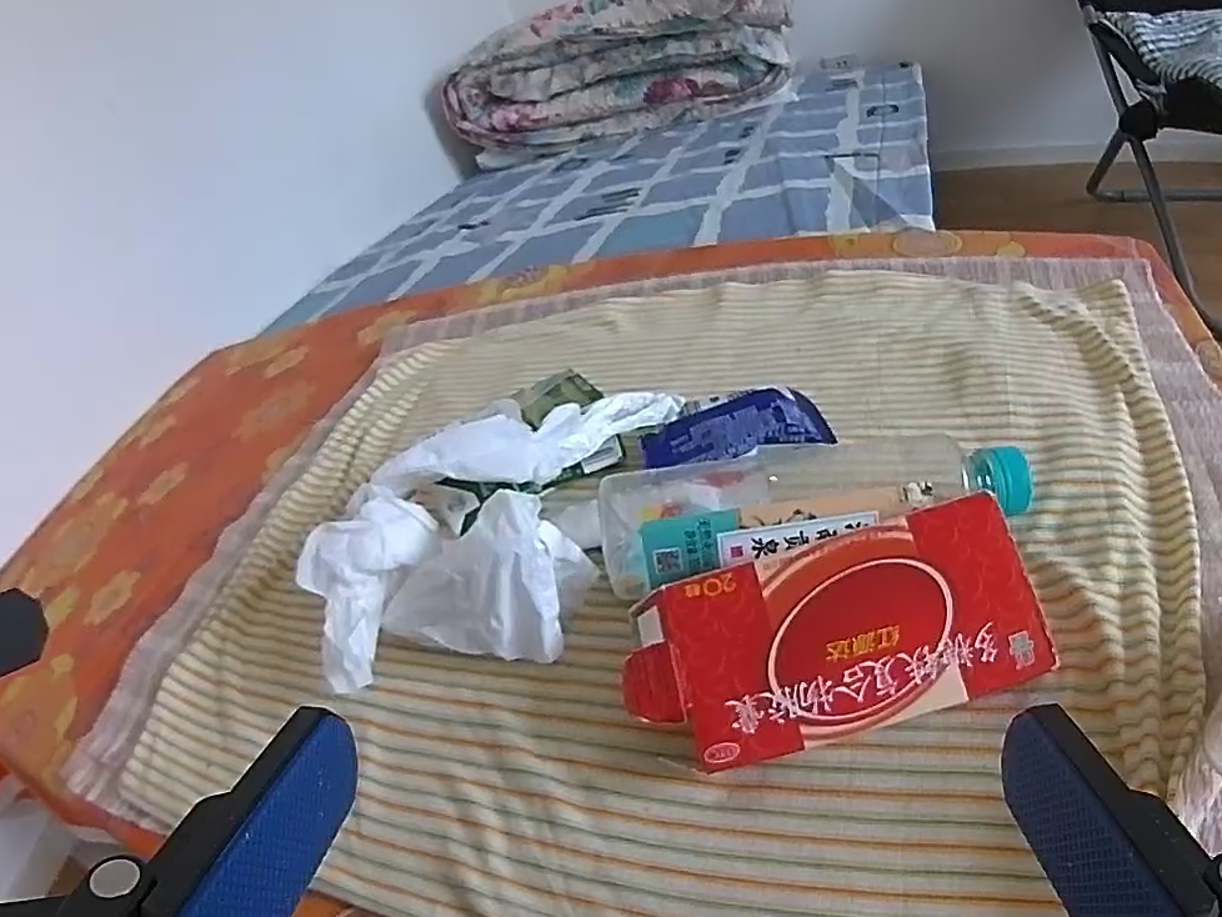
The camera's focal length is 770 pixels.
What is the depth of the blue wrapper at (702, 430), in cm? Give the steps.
Actual span ≈ 10.0 cm
Opposite edges: (638, 440), (820, 412)
Span in pixels = √((820 − 638)² + (440 − 412)²) = 184 px
Depth = focal length × actual span / span in pixels = 770 × 10.0 / 184 = 41.8 cm
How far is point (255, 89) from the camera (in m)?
1.007
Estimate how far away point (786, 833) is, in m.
0.245
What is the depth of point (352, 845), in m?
0.275
